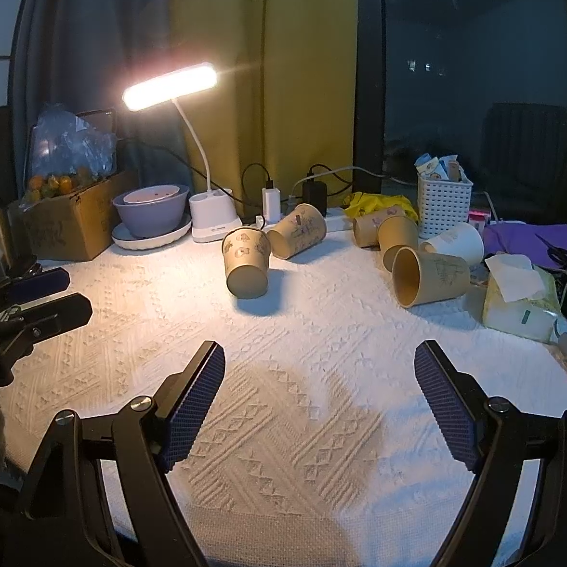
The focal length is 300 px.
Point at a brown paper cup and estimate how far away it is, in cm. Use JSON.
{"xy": [244, 246], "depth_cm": 37.0}
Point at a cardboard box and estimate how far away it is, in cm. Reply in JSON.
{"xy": [71, 227], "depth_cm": 39.6}
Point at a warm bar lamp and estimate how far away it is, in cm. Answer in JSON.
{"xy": [212, 209], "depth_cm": 55.6}
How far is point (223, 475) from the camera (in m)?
0.16
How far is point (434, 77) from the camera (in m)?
0.56
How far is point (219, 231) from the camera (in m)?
0.55
